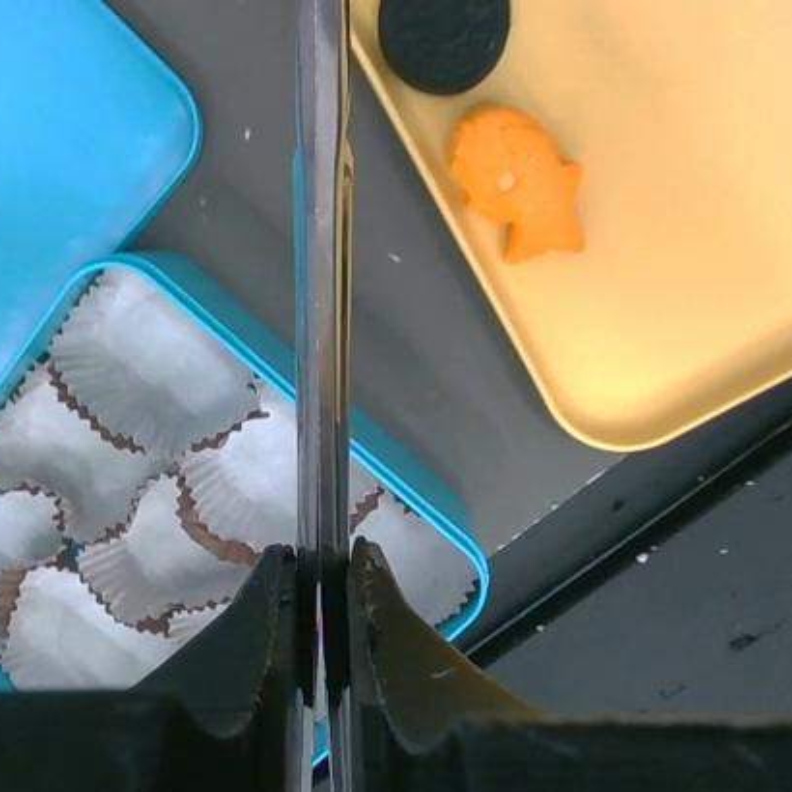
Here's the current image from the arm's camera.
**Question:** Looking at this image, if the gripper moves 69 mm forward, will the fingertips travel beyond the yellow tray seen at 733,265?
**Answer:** no

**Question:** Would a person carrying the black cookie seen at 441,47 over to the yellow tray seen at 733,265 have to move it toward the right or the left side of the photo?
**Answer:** right

